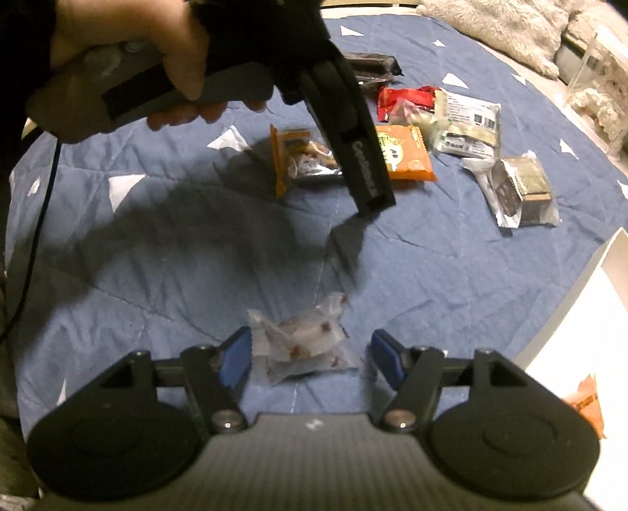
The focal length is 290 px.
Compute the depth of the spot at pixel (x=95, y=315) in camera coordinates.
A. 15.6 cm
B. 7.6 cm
A
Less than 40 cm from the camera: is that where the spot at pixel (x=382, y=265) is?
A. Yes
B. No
A
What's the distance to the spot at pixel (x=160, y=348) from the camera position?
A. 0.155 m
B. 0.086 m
A
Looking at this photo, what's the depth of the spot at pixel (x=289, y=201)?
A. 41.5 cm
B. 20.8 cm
B
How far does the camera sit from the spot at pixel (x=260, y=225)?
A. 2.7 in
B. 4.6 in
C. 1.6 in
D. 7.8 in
D
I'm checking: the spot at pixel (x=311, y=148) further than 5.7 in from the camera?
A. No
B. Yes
B
